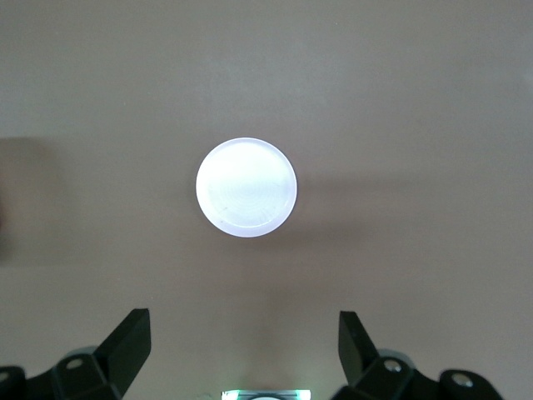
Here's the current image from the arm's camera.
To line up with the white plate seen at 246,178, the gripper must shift left.
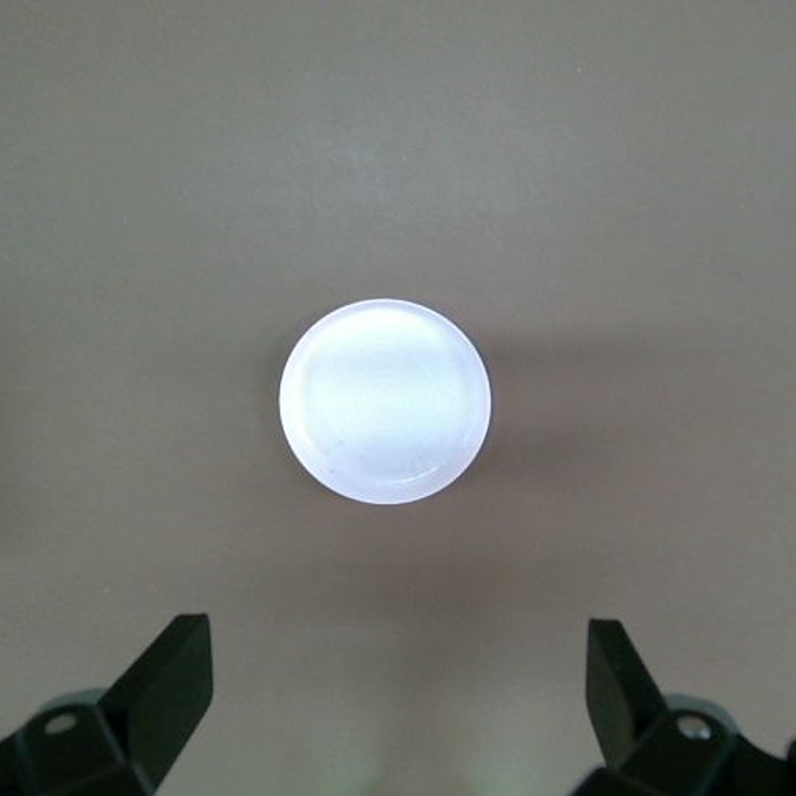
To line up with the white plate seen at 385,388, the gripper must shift left.
